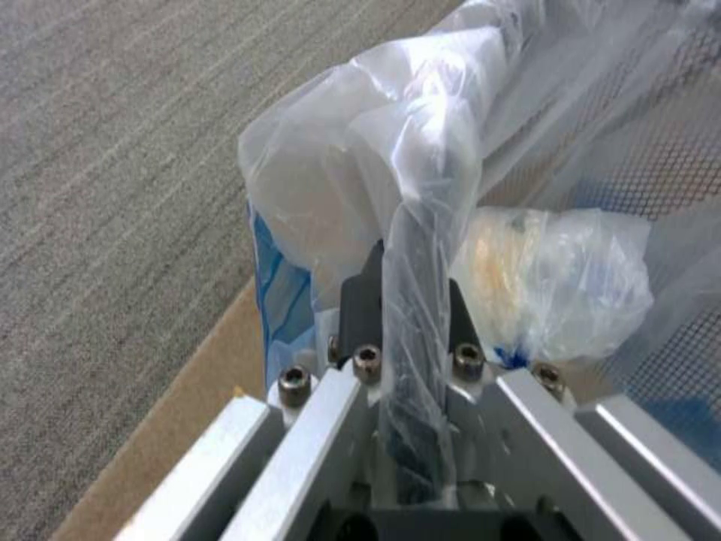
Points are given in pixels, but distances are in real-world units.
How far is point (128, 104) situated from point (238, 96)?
0.565 ft

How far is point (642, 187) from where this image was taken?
19.7 centimetres

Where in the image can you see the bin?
(420, 248)

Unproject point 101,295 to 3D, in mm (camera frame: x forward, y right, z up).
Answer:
(461, -330, -21)

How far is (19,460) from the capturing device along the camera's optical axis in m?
0.380

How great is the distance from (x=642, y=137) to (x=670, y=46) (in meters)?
0.035

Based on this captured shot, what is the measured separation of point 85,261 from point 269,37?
0.453 metres

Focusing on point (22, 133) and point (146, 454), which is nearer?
point (146, 454)

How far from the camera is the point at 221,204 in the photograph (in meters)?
0.547

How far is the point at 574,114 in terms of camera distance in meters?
0.181

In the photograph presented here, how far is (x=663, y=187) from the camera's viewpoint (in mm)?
192

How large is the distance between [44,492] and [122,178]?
31.6 centimetres

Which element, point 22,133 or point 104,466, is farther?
point 22,133

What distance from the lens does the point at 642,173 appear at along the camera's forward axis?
7.64 inches

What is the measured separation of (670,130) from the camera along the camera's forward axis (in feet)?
0.589

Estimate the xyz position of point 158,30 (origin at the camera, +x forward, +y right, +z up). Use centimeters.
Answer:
(66.0, -36.7, 33.4)

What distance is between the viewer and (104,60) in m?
0.607

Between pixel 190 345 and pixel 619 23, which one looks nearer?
pixel 619 23
